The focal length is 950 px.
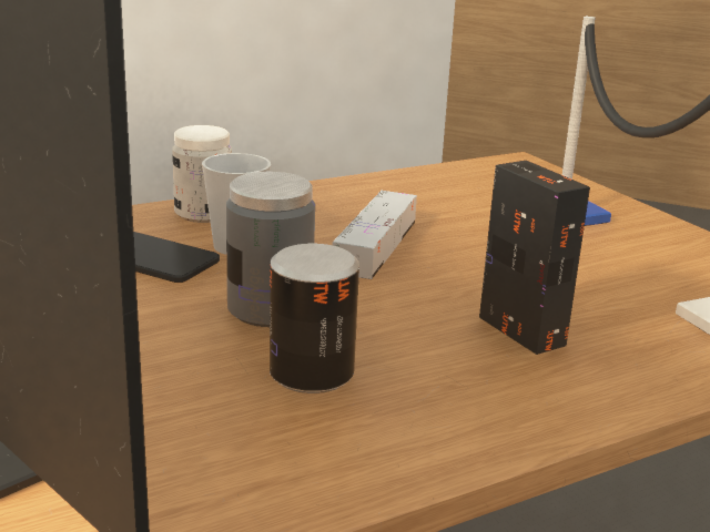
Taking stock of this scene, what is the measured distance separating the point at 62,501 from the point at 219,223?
0.45m

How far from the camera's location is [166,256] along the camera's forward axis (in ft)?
3.39

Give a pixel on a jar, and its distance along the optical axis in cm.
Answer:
(191, 169), 112.1 cm

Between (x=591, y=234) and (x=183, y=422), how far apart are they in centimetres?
62.3

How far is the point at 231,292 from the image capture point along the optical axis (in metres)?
0.91

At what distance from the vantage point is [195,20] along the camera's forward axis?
54.85 inches

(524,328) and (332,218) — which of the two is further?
(332,218)

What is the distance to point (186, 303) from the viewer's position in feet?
3.12

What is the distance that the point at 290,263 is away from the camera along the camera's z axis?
30.62 inches

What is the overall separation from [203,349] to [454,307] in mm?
262

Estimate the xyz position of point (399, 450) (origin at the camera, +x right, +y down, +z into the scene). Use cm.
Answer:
(3.5, 14.2, 73.2)

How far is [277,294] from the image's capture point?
777mm

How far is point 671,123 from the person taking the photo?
102.2 cm

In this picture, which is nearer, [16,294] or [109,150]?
[109,150]

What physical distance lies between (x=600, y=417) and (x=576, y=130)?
1.627 ft

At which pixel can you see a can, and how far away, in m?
(313, 317), 0.770 m

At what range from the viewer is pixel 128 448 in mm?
467

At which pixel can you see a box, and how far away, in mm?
[533, 254], 861 mm

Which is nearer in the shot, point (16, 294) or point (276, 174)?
point (16, 294)

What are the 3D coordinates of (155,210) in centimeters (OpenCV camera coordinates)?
(-24.8, -7.0, 118.7)
